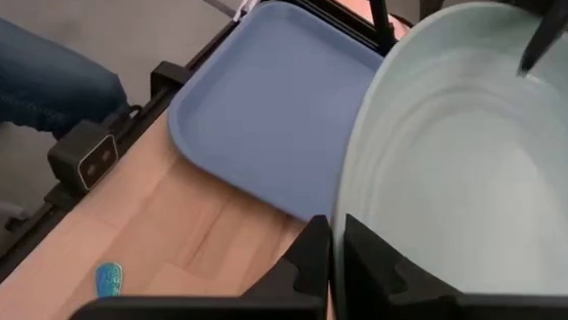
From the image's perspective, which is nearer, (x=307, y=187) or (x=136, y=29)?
(x=307, y=187)

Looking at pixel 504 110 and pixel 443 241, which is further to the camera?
pixel 504 110

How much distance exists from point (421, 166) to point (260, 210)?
22.6 cm

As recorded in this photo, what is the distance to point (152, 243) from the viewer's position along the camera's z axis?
0.29 metres

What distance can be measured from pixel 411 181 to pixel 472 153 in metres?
0.04

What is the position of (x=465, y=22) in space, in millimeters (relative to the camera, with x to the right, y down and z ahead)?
(80, -61, 144)

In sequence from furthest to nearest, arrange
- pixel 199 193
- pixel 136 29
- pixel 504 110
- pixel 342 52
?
pixel 136 29 → pixel 342 52 → pixel 199 193 → pixel 504 110

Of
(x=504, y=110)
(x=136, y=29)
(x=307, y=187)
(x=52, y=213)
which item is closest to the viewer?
(x=504, y=110)

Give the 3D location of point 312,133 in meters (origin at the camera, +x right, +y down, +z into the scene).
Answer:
(0.037, -0.033, 0.429)

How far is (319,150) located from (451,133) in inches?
10.55

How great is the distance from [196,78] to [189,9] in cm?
143.5

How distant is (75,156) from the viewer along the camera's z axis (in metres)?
0.26

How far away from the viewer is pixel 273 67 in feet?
1.54

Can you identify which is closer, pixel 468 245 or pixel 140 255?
pixel 468 245

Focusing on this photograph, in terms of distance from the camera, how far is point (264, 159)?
0.38 metres

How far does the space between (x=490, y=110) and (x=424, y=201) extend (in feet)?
0.20

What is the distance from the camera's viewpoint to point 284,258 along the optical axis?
73mm

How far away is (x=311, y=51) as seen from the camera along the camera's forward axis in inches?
20.49

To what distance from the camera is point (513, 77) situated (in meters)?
0.16

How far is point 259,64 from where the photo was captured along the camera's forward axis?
464 mm

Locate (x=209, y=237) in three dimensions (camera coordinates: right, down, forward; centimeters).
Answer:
(-7.0, 7.4, 31.4)

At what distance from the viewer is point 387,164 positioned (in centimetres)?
13.5

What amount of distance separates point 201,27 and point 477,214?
5.399ft
